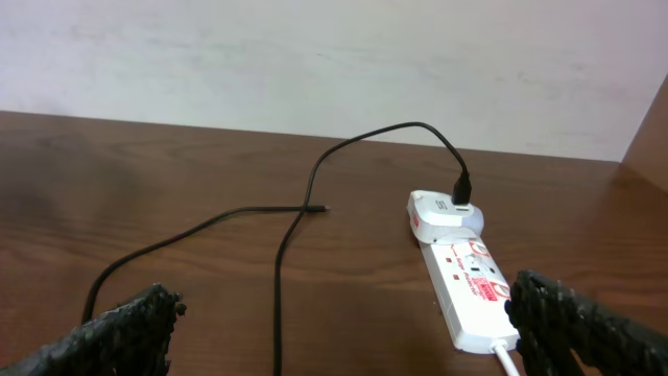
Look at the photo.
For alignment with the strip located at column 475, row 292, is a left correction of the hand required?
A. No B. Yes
A
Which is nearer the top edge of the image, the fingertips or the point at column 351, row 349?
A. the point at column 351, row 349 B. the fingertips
B
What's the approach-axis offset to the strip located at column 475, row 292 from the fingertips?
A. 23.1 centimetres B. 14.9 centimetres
B
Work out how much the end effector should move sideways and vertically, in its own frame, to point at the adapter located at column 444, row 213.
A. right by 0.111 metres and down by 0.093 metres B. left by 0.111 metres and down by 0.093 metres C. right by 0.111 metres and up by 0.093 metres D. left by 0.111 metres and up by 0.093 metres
A
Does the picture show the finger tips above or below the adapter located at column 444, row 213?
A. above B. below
B
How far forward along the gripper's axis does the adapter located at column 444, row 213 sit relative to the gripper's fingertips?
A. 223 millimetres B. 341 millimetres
A
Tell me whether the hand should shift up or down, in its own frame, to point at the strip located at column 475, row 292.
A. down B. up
A
